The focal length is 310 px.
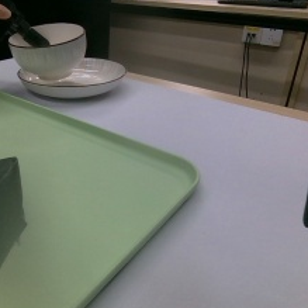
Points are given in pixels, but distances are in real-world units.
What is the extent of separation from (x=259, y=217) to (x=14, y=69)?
0.54 metres

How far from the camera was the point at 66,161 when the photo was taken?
1.008 feet

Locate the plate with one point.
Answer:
(79, 79)

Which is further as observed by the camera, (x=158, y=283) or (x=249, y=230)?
(x=249, y=230)

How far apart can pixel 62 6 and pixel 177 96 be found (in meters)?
0.95

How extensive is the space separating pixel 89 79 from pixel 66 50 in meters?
0.12

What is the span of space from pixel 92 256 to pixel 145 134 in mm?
197

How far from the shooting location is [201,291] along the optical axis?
19.4 cm

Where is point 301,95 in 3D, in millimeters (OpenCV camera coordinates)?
(706, -284, 1501)

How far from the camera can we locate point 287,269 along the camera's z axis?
21.3cm

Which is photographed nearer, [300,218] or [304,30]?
[300,218]

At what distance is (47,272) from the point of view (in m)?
0.19

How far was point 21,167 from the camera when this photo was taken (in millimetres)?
292

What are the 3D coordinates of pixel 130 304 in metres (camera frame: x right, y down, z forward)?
(-0.014, 0.090, 0.183)

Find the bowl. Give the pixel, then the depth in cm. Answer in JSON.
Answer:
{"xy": [51, 47], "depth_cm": 41.0}

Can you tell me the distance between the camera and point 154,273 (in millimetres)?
203

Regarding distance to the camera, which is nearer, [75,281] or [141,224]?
[75,281]

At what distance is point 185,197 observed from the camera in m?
0.25

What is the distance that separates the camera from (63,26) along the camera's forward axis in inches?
19.21
